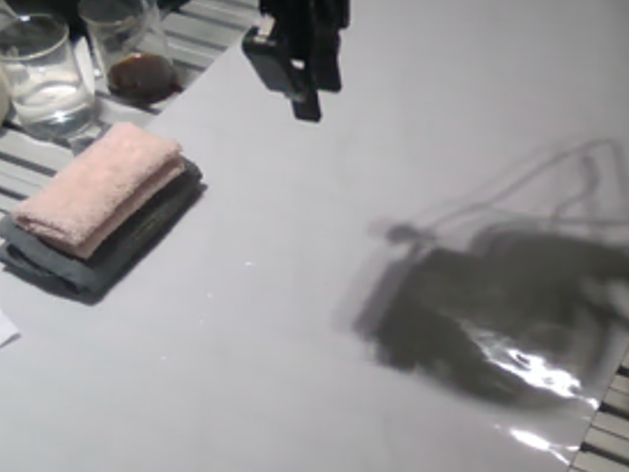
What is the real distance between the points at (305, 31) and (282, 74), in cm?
3.8
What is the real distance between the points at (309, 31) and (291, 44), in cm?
2.2
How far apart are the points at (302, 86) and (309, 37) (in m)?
0.038
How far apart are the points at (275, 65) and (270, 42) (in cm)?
2.2
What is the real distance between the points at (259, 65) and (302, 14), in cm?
4.9
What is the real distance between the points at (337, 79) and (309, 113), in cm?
5.3
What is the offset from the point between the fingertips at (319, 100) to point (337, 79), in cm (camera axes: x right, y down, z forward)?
1.4, -1.9, 0.9
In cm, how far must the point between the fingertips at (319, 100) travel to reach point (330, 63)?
3.1
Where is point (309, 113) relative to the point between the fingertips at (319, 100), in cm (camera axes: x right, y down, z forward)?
-0.4, 1.6, -2.7
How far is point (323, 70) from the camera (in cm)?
85.3
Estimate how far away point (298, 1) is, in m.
0.754
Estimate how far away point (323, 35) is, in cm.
82.9
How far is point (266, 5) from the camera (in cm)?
74.5
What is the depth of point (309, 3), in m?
0.755
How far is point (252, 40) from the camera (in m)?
0.734
